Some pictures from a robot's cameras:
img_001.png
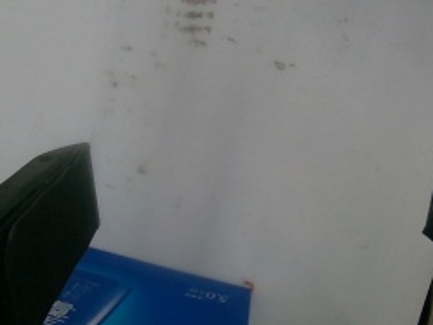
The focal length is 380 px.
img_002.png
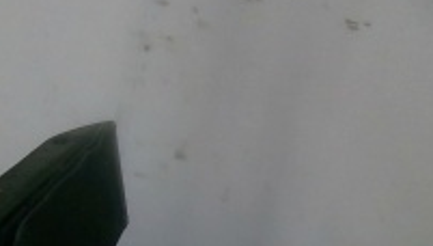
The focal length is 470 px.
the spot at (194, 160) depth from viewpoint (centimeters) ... 32.7
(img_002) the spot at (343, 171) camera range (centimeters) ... 30.4
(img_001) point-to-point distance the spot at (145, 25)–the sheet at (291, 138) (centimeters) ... 15.1
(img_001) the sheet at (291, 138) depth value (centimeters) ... 30.6
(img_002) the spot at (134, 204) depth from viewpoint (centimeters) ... 34.2
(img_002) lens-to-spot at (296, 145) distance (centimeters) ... 30.9
